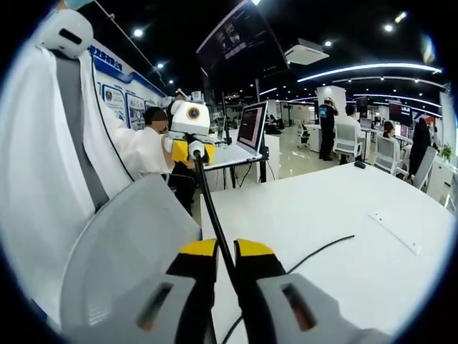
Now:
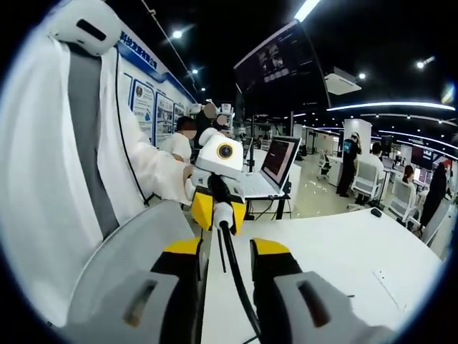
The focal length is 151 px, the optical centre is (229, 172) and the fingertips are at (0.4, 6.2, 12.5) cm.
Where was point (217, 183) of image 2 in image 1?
[191, 137]
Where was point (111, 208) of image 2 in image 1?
[101, 184]
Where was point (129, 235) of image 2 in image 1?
[118, 206]
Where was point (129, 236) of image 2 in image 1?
[118, 207]
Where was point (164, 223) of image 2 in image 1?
[150, 194]
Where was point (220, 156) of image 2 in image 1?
[190, 117]
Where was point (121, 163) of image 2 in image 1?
[106, 147]
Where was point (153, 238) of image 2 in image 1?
[142, 208]
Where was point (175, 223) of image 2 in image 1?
[161, 194]
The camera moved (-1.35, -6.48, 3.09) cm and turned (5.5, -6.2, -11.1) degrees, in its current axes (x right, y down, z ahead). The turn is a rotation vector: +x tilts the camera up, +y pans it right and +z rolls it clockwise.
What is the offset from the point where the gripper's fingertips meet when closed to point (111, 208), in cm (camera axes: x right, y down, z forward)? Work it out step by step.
Same point in image 1: (101, 184)
Lens distortion: too large to triangulate
Depth ≈ 20.3 cm
Right of the camera ≈ -20.9 cm
Down from the camera ≈ 6.4 cm
From the fingertips = (right, down, depth) − fingertips = (-20.9, 6.4, 20.3) − (0.4, 6.2, 12.5) = (-21.3, 0.2, 7.8) cm
If I closed now, would that point be between the fingertips? no
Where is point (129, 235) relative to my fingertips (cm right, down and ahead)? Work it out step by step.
Same point in image 1: (118, 206)
Lens distortion: too large to triangulate
Depth ≈ 20.6 cm
Right of the camera ≈ -17.7 cm
Down from the camera ≈ 11.1 cm
From the fingertips = (right, down, depth) − fingertips = (-17.7, 11.1, 20.6) − (0.4, 6.2, 12.5) = (-18.1, 4.9, 8.1) cm
If I closed now, would that point be between the fingertips? no
